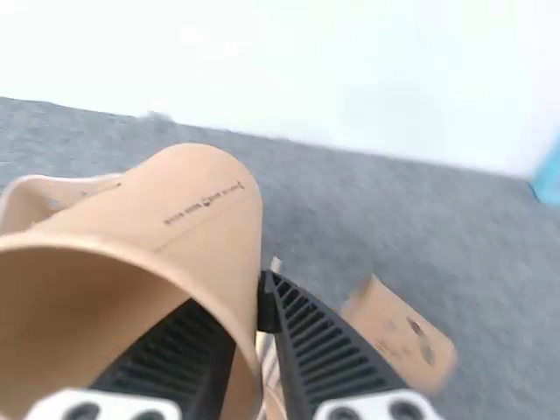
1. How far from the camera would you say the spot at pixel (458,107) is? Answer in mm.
517 millimetres
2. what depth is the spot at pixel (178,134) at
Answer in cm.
55.4 centimetres
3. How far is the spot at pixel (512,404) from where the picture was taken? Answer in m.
0.431 metres
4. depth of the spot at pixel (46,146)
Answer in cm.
52.4 centimetres
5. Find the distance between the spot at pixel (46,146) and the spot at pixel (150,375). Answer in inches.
21.3 inches
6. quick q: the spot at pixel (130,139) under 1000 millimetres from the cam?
Yes
